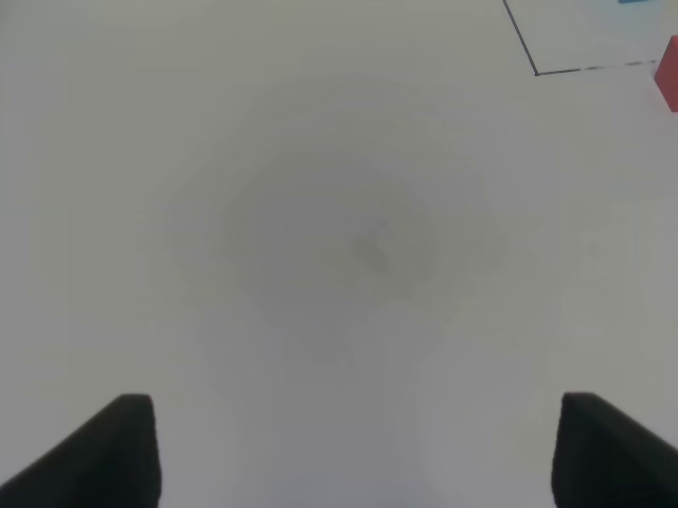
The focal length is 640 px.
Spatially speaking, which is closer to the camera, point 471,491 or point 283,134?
point 471,491

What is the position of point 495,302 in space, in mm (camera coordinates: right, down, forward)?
(97, 32, 400)

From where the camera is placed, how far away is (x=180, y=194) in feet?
1.508

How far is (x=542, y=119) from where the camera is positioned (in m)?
0.491

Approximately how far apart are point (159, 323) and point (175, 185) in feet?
0.370

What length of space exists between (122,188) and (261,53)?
0.567 feet

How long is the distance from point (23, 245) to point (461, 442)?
31.0cm

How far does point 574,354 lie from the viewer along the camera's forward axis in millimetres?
378

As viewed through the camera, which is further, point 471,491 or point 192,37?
point 192,37

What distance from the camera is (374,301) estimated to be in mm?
403

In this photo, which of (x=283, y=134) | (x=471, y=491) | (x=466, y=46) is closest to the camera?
(x=471, y=491)

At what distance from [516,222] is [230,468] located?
0.787 feet

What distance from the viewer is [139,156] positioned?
18.98 inches

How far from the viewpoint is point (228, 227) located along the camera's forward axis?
441 mm

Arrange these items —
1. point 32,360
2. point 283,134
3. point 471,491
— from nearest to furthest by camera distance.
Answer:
point 471,491 < point 32,360 < point 283,134

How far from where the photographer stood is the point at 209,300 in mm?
407

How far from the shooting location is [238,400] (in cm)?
36.8

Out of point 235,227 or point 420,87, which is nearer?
point 235,227

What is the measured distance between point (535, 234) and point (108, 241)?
285 millimetres

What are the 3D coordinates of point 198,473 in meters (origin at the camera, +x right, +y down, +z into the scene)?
(-0.074, 0.119, 0.345)

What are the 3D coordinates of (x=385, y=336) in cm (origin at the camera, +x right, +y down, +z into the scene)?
(2.9, 5.2, 38.9)

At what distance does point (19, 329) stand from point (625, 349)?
363 millimetres

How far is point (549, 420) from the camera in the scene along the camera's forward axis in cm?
35.5
